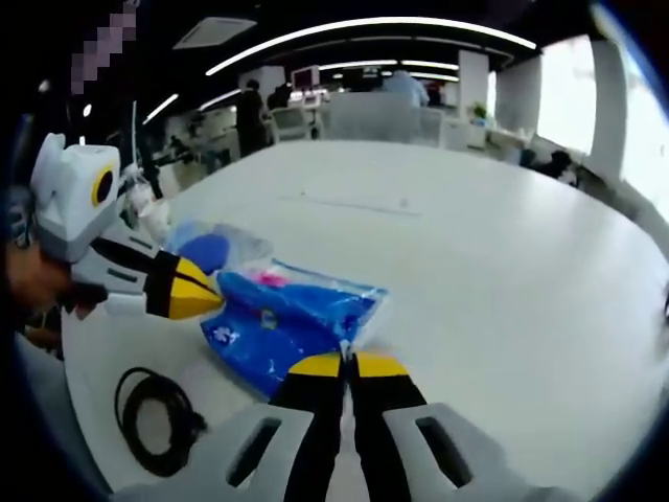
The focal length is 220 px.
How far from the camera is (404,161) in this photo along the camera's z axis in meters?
0.58

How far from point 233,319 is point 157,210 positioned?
0.985 feet

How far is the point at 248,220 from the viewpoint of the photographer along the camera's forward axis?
366 millimetres

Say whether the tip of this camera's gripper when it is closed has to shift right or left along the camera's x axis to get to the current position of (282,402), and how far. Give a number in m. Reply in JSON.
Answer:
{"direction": "left", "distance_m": 0.032}

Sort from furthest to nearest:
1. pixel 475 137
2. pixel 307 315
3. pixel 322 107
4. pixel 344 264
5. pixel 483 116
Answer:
1. pixel 475 137
2. pixel 322 107
3. pixel 483 116
4. pixel 344 264
5. pixel 307 315

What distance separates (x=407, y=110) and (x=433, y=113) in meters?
0.91

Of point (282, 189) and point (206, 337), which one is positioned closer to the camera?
point (206, 337)

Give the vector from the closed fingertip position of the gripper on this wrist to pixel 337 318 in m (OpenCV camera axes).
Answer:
(-0.015, -0.016, 0.007)

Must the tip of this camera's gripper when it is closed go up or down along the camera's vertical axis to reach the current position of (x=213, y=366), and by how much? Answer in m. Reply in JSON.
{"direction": "down", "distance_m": 0.048}

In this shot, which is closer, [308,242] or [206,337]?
[206,337]

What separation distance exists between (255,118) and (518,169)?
3499 mm

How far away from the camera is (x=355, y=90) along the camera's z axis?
2.58 metres

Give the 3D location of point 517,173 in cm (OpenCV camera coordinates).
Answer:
(60.7, -28.5, 55.6)

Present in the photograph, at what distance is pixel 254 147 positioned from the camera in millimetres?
3034

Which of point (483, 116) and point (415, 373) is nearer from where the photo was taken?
point (415, 373)

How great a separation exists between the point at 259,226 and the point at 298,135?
8.357 feet

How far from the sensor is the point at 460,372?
0.480 feet

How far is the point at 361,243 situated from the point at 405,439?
257mm

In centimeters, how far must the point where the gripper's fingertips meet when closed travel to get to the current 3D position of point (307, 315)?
3.9

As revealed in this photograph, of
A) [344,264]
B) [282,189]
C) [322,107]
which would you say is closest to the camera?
[344,264]

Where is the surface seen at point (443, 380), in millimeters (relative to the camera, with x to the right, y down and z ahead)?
(80, 101, 145)

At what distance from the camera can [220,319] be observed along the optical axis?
0.15 m

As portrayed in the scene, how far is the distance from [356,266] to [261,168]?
544 millimetres

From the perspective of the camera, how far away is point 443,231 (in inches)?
11.85

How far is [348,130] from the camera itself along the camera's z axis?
1.07 metres

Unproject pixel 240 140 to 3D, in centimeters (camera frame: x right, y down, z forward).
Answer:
(-164.8, -182.9, 293.6)

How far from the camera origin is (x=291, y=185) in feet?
1.56
